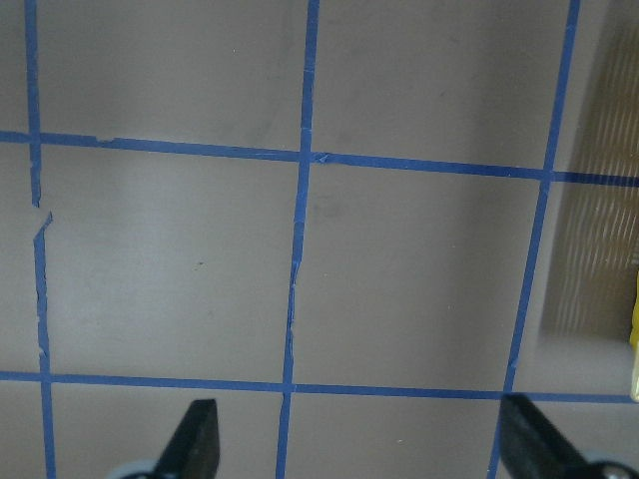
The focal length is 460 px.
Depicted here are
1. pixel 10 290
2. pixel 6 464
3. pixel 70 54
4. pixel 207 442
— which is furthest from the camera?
pixel 6 464

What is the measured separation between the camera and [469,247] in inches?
18.29

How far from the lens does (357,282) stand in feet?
1.528

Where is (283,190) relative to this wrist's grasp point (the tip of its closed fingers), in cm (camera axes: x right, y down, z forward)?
(-4.8, -10.5, 28.1)

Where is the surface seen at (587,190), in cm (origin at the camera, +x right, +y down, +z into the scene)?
(26.3, -4.9, 45.8)

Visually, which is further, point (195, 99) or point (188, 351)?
point (188, 351)

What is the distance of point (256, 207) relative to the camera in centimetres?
44.4

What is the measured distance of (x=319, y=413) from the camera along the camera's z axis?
1.623 feet

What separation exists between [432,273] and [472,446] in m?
0.208

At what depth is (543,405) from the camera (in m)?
0.508

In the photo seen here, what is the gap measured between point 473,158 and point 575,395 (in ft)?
0.951

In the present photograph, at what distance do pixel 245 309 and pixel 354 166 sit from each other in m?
0.179

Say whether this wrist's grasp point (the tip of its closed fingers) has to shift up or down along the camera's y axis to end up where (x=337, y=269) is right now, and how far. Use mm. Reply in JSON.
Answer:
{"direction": "up", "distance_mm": 27}

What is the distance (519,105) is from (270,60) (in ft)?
0.775

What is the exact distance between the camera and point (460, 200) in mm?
453

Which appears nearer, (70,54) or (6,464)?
(70,54)

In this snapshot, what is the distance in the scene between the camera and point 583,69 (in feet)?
1.421

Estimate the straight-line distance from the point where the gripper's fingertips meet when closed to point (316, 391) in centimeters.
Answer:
34.5

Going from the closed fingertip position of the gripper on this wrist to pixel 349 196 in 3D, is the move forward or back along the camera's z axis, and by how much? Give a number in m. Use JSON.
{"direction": "forward", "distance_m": 0.286}

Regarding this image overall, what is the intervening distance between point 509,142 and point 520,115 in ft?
0.087

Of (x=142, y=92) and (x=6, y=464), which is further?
(x=6, y=464)

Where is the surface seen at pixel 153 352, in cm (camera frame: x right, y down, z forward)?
(-17.0, 11.5, 46.9)

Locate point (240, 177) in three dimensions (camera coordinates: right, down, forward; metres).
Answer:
(-0.077, -0.059, 0.437)

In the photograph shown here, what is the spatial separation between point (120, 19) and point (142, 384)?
34.9cm

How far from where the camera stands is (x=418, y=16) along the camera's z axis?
41.5cm

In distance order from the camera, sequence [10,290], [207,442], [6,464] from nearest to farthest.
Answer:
1. [207,442]
2. [10,290]
3. [6,464]

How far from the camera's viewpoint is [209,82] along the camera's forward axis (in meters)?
0.417
